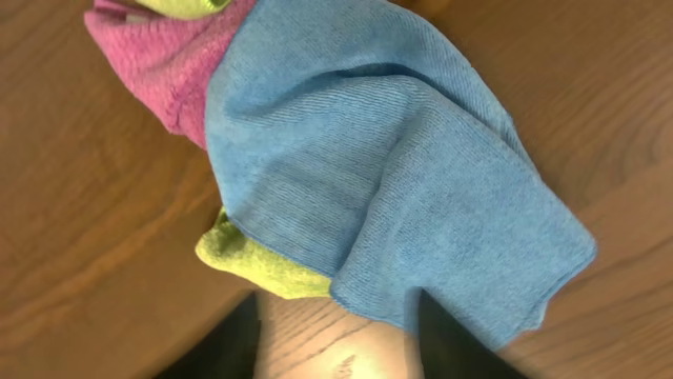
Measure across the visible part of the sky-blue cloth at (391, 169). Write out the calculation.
Actual size ~ 27.8 cm
Endpoints: (228, 49), (556, 290)
Apparent size = sqrt((556 - 228)**2 + (290 - 49)**2) = 407 px
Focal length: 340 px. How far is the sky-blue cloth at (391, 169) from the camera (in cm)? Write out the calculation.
Distance from the camera = focal length * actual size / apparent size = 340 * 27.8 / 407 = 23.2 cm
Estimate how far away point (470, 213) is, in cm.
22.2
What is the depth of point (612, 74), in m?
0.239
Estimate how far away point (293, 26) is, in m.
0.216
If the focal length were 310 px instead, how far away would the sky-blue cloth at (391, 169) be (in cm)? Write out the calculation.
Distance from the camera = focal length * actual size / apparent size = 310 * 27.8 / 407 = 21.2 cm
